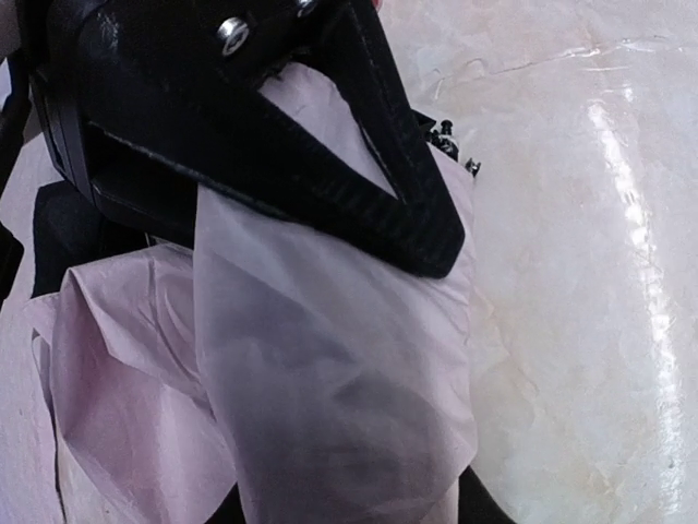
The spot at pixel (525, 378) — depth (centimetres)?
9.8 cm
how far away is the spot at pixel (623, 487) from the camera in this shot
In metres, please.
0.078 m
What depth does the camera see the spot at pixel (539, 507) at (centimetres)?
8.8 cm
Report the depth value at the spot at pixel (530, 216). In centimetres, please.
10.5 cm
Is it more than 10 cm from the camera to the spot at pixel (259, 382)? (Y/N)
N
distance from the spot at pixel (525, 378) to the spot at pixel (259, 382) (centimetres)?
7.5 cm
